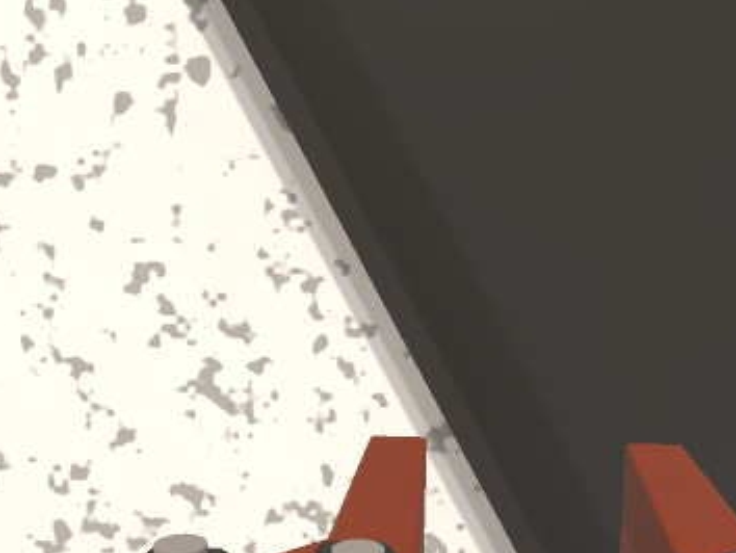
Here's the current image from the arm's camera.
Operator: What is the distance between the camera and the tray near (x=689, y=113)? (Unit: centimetres)
Robot: 25.2 centimetres
Operator: How far is the point at (x=574, y=57) from me, looking through this camera? (Unit: centimetres)
Robot: 25.3 centimetres
Operator: How far away does the point at (x=23, y=547) sit from the point where this was shot? (Unit: centimetres)
Robot: 28.8 centimetres
Operator: Estimate the true distance between the tray near (x=689, y=113) and the point at (x=53, y=104). (Unit: centimetres)
Robot: 13.9 centimetres
Operator: For this image, determine the depth of the point at (x=302, y=42). (Unit: centimetres)
Robot: 25.8 centimetres
Operator: distance from camera to the point at (x=53, y=104)? (Unit: centimetres)
Robot: 26.9 centimetres
Operator: What's the z-distance of the point at (x=80, y=273) from the camera? (Unit: centimetres)
Robot: 27.5 centimetres
